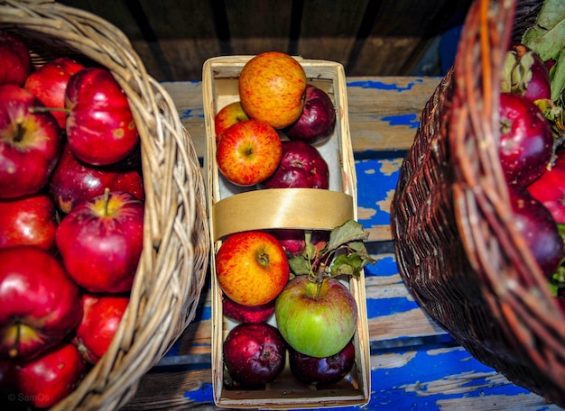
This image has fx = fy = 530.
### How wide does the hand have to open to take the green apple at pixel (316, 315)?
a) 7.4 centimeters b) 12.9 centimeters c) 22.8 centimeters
a) 7.4 centimeters

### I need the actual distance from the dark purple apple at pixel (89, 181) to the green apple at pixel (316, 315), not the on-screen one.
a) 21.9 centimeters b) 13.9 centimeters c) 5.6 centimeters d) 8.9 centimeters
a) 21.9 centimeters

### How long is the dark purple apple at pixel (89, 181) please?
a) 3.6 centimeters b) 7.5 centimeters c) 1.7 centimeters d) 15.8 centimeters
b) 7.5 centimeters

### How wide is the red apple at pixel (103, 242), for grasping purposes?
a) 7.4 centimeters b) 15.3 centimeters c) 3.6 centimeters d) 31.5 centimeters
a) 7.4 centimeters

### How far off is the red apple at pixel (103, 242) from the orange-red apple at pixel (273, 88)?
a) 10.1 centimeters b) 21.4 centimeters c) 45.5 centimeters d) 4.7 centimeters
b) 21.4 centimeters

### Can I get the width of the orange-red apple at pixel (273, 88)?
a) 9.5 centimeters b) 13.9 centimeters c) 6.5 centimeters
c) 6.5 centimeters

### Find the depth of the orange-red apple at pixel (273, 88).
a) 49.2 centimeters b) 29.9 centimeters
a) 49.2 centimeters

